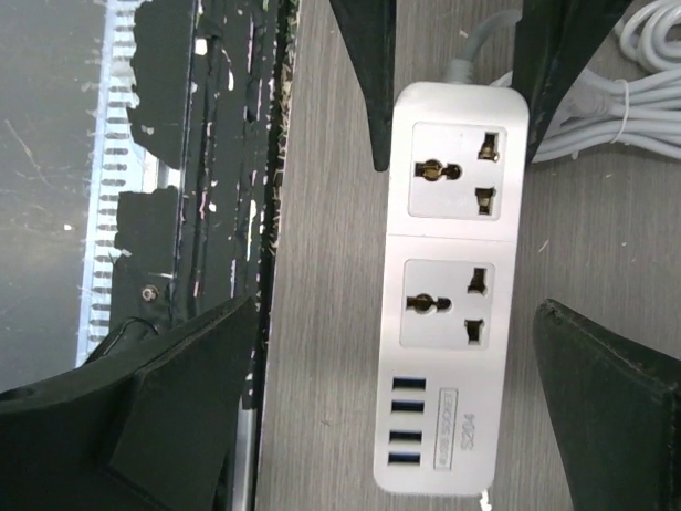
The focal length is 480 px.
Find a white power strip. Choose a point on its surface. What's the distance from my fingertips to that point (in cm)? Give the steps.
Where the fingertips would meet: at (390, 309), depth ~ 14.9 cm
White power strip: at (459, 123), depth ~ 16.8 cm
Ahead = object depth - fingertip depth = 16.8 - 14.9 = 1.9 cm
Right of the fingertips ~ 2.4 cm
Down from the fingertips ~ -6.3 cm
Distance = sqrt(ahead**2 + right**2 + down**2) = sqrt(1.9**2 + 2.4**2 + (-6.3)**2) = 7.0 cm
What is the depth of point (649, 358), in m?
0.094
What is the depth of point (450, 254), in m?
0.174
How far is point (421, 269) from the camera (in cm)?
17.5
